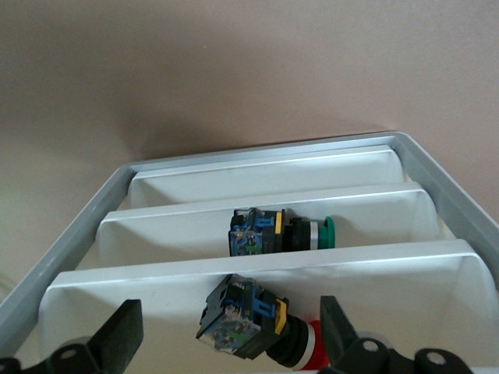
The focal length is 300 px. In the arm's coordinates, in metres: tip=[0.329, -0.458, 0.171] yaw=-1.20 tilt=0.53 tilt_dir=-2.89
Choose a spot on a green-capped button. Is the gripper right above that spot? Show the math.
Green-capped button: at (284, 232)
Going straight down, the gripper lands at: (232, 304)
Error right in the picture: about 0.030 m
Error up in the picture: about -0.004 m
Picture right, in the arm's axes = (cos(yaw), sin(yaw)) = (cos(-1.20), sin(-1.20)) = (0.362, -0.932)
Picture up, in the arm's axes = (-sin(yaw), cos(yaw)) = (0.932, 0.362)
Move = error right * picture right + error up * picture up = 0.030 * (0.362, -0.932) + (-0.004) * (0.932, 0.362) = (0.007, -0.029) m
New position = tip + move = (0.329, -0.458) + (0.007, -0.029) = (0.336, -0.487) m
Distance to move = sqrt(0.007^2 + (-0.029)^2) = 0.030 m
Lined up (within 0.02 m)? 0.030 >= 0.02, so no
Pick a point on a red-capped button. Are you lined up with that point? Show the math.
Red-capped button: at (258, 324)
Going straight down, the gripper lands at: (232, 304)
Error right in the picture: about 0.015 m
Error up in the picture: about -0.007 m
Picture right, in the arm's axes = (cos(yaw), sin(yaw)) = (cos(-1.20), sin(-1.20)) = (0.362, -0.932)
Picture up, in the arm's axes = (-sin(yaw), cos(yaw)) = (0.932, 0.362)
Move = error right * picture right + error up * picture up = 0.015 * (0.362, -0.932) + (-0.007) * (0.932, 0.362) = (-0.001, -0.017) m
New position = tip + move = (0.329, -0.458) + (-0.001, -0.017) = (0.328, -0.475) m
Distance to move = sqrt((-0.001)^2 + (-0.017)^2) = 0.017 m
Lined up (within 0.02 m)? 0.017 < 0.02, so yes
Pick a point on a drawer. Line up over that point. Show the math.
Drawer: at (86, 308)
Going straight down, the gripper lands at: (232, 304)
Error right in the picture: about -0.098 m
Error up in the picture: about -0.026 m
Picture right, in the arm's axes = (cos(yaw), sin(yaw)) = (cos(-1.20), sin(-1.20)) = (0.362, -0.932)
Picture up, in the arm's axes = (-sin(yaw), cos(yaw)) = (0.932, 0.362)
Move = error right * picture right + error up * picture up = -0.098 * (0.362, -0.932) + (-0.026) * (0.932, 0.362) = (-0.060, 0.082) m
New position = tip + move = (0.329, -0.458) + (-0.060, 0.082) = (0.269, -0.376) m
Distance to move = sqrt((-0.060)^2 + 0.082^2) = 0.102 m
Lined up already (within 0.02 m)? 0.102 >= 0.02, so no
